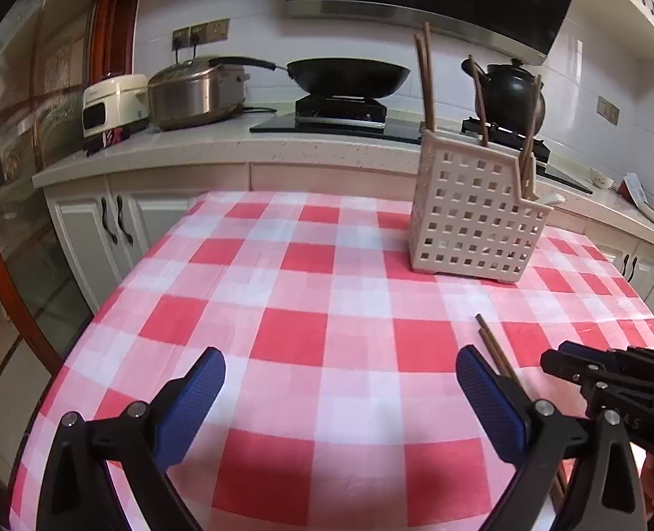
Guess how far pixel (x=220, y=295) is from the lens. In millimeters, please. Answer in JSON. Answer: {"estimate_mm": 255}
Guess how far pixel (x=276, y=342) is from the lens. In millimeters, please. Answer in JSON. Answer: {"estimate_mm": 215}
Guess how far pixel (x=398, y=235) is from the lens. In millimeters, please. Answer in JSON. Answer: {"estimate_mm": 368}
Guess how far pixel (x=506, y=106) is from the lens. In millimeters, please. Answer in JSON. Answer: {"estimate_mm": 517}
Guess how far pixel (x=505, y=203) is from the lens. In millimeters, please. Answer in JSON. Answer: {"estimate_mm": 234}
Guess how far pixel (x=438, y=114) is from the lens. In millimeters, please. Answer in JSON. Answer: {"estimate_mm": 858}
